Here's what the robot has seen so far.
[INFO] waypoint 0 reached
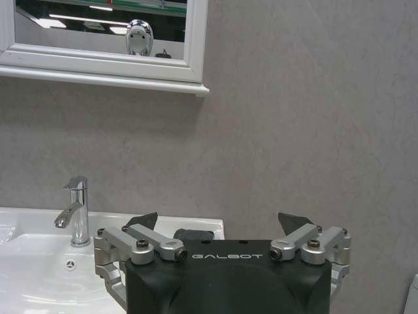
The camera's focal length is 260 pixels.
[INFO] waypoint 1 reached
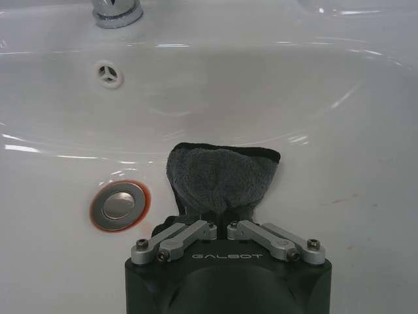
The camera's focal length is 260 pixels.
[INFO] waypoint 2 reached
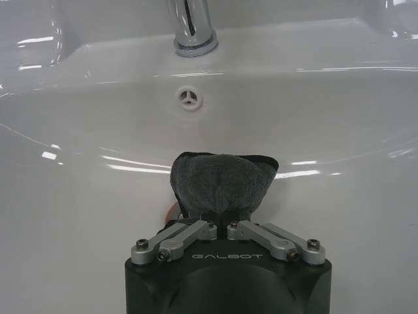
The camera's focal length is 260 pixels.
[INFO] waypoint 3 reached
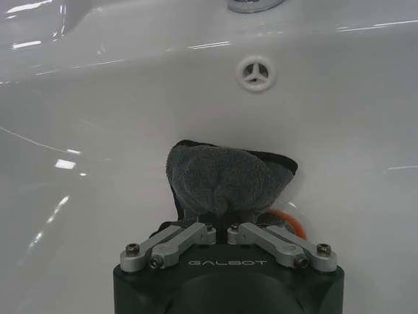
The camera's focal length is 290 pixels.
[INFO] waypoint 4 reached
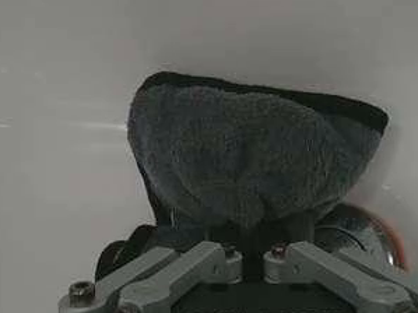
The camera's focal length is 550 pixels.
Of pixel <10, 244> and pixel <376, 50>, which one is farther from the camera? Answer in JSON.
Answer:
{"value": "pixel <10, 244>"}
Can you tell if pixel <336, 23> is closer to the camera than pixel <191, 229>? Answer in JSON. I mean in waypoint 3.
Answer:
{"value": false}
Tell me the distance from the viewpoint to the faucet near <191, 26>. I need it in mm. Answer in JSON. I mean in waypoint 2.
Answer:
{"value_mm": 250}
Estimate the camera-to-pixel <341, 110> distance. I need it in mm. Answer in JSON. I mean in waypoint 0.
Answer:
{"value_mm": 714}
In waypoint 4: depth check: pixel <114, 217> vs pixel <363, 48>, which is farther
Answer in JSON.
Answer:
{"value": "pixel <114, 217>"}
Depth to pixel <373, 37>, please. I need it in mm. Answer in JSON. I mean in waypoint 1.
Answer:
{"value_mm": 192}
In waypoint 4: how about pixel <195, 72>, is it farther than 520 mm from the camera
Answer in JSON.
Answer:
{"value": false}
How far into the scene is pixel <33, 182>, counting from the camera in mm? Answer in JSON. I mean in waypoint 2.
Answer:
{"value_mm": 310}
